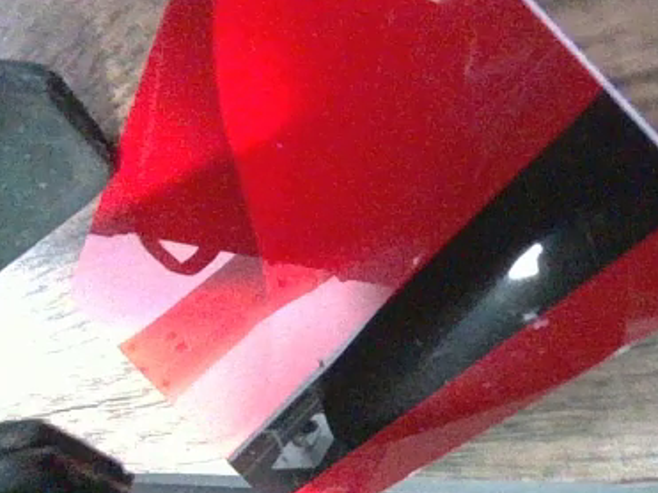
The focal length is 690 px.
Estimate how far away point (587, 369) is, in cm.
6.3
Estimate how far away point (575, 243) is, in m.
0.057
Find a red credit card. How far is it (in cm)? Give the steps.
Pixel: (387, 217)
Edge pixels: (169, 6), (534, 398)
Apparent span = sqrt((534 - 169)**2 + (398 - 6)**2) = 536 px
True span ~ 5.2 cm
Depth = focal length * true span / apparent span = 690 * 5.2 / 536 = 6.7 cm
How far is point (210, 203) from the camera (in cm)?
7.8
